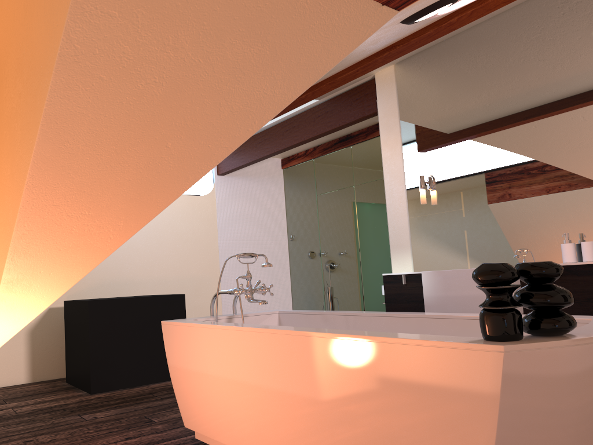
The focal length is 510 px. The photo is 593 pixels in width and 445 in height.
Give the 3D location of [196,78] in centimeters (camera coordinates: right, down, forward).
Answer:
(-26, -43, 135)

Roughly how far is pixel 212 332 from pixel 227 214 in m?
4.12

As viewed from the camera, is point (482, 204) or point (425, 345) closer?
point (425, 345)

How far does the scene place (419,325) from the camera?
233cm

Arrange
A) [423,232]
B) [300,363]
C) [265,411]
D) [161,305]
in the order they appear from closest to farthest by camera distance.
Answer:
[300,363], [265,411], [423,232], [161,305]

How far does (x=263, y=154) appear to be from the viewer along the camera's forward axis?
5.62 m

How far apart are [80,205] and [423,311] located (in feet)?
8.01

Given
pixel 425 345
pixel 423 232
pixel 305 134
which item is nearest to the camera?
pixel 425 345

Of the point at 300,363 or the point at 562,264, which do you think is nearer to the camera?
the point at 300,363

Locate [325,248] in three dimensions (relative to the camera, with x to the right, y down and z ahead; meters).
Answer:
(0.36, 0.07, 6.36)

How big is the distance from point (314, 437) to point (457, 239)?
2176 millimetres

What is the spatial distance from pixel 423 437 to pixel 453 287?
1.78m

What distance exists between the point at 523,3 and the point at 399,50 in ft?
3.77

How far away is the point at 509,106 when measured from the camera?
10.9 ft

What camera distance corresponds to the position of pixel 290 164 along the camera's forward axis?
6899mm

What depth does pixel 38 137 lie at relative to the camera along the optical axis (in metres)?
1.32

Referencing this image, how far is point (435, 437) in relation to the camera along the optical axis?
1.44 metres

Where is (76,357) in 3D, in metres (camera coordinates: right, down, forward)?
(-1.96, 1.02, 4.56)

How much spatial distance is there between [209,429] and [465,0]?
2270mm

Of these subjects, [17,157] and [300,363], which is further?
[300,363]

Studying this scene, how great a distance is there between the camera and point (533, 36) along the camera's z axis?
3.23 meters

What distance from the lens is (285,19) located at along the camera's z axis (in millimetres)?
1299

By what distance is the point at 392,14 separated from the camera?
1.41m
